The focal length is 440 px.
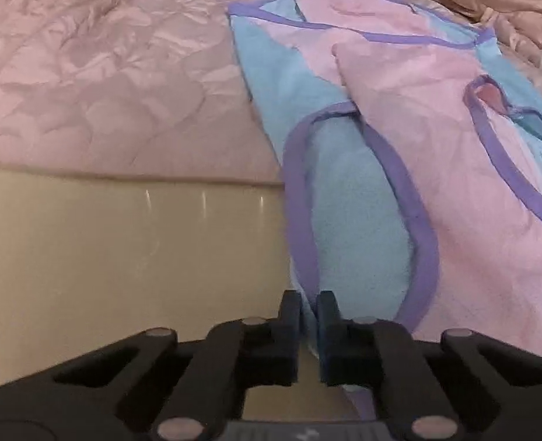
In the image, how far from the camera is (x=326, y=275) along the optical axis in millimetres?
181

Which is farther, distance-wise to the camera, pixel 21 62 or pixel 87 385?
pixel 21 62

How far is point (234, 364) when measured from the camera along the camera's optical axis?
80 millimetres

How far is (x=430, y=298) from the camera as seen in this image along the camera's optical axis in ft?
0.560

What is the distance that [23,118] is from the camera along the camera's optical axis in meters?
0.246

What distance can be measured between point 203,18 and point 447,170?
0.966 ft

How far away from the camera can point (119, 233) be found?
0.655ft

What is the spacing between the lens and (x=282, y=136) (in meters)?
0.248

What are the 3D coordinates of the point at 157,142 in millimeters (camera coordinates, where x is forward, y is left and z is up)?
(241, 65, 44)

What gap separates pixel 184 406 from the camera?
0.066 metres

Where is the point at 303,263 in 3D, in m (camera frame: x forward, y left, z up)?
(0.184, -0.013, -0.018)

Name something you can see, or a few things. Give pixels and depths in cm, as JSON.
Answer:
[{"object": "beige tabletop", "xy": [18, 240], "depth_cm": 19.0}, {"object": "quilted pink jacket", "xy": [87, 72], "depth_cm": 29.0}]

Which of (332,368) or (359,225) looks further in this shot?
(359,225)

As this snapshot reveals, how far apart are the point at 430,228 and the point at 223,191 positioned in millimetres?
106

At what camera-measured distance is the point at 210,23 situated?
0.386 metres

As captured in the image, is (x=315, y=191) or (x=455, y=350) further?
(x=315, y=191)

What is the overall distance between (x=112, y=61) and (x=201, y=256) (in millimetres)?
196

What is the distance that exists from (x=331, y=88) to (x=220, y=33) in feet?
0.473
